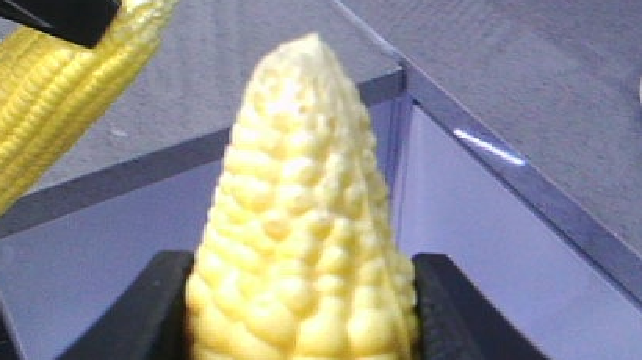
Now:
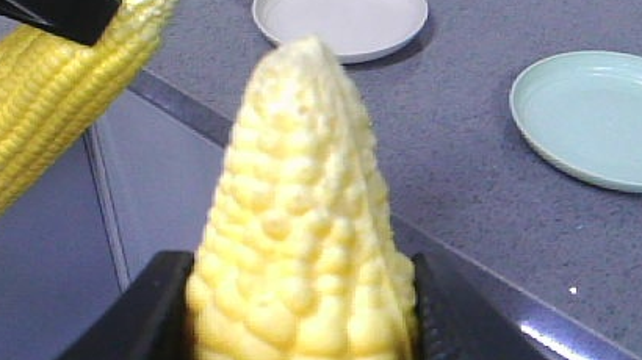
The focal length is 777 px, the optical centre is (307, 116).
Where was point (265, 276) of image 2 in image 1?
moved
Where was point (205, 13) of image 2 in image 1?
[559, 74]
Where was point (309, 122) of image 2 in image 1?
moved
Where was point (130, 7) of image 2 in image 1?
moved
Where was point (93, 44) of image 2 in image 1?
moved
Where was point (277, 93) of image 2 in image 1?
moved
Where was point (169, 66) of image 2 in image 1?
[513, 129]
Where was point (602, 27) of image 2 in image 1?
out of view
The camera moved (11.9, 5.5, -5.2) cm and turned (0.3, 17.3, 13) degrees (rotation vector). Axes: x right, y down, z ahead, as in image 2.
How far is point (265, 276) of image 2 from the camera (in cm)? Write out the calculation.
Same point in image 1: it moved, so can't triangulate
Depth ≈ 10.1 cm
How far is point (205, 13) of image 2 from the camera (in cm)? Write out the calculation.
Same point in image 1: (559, 74)
Lens distortion: small
With the camera's turn undone = (559, 74) rotated by (-0.3, -17.3, -13) degrees = (303, 53)
Disparity in x = 303 − 205 = 98 px
Pixels from centre = 303 − 307 = -4 px
Depth = (focal length × move right − pixels from centre × move ahead) ÷ disparity = (777 × 11.9 − (-4) × (-5.2)) ÷ 98 = (9246.3 − 20.8) ÷ 98 = 9225.5 ÷ 98 = 94.1 cm
